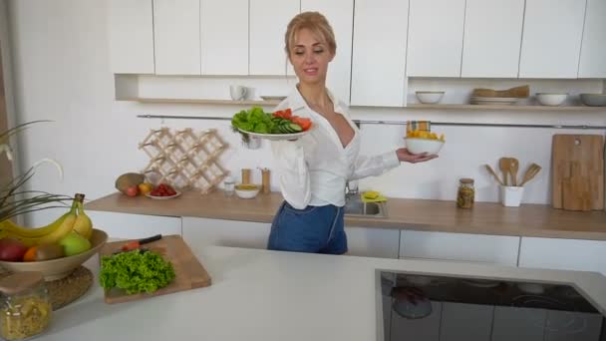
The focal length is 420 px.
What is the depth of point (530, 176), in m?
2.176
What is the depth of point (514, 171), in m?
2.195
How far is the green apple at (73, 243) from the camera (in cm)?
89.8
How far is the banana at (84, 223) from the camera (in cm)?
97.7
